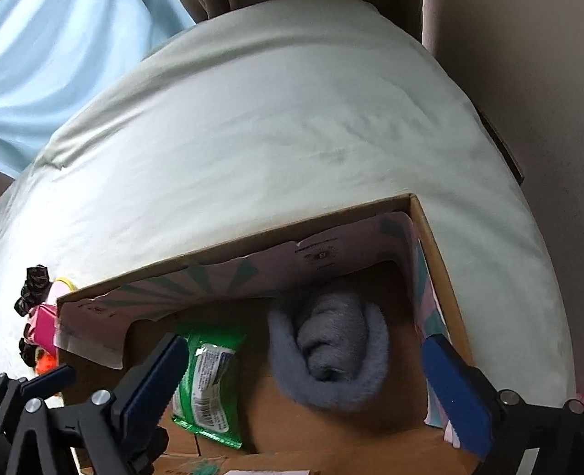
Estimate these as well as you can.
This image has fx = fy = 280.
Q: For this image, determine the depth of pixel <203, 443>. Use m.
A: approx. 0.204 m
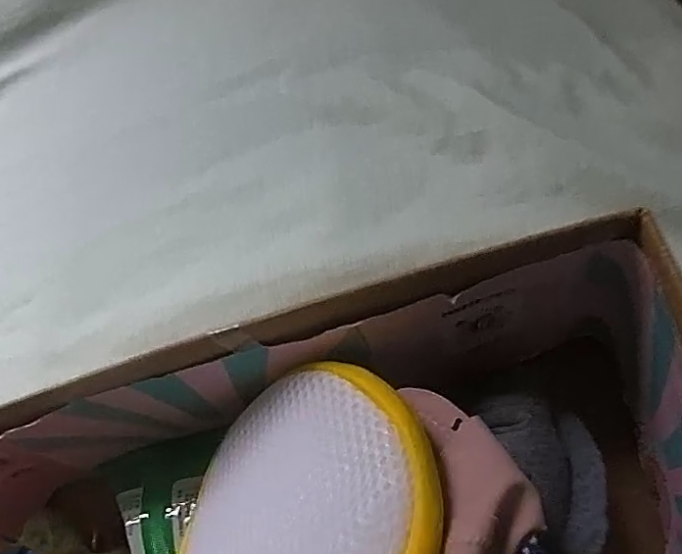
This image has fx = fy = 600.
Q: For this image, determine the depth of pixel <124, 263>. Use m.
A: approx. 0.340 m
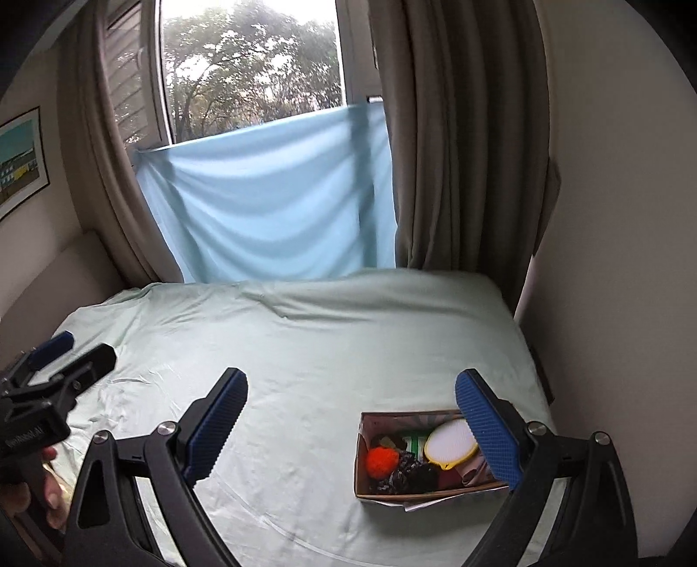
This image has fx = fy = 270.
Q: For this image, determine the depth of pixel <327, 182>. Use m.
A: approx. 1.001 m
